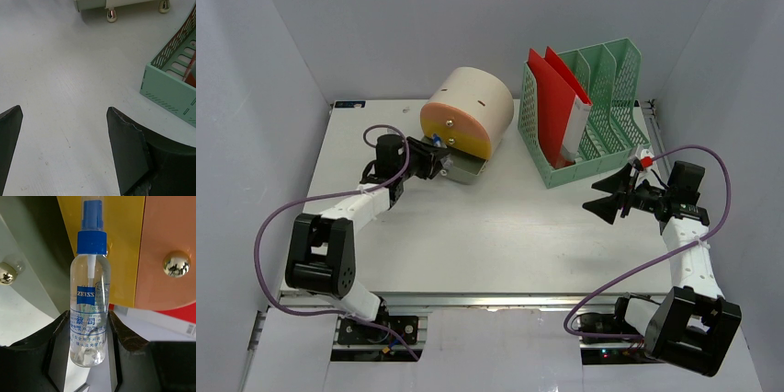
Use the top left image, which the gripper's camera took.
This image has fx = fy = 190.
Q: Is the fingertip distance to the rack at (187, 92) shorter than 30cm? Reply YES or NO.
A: YES
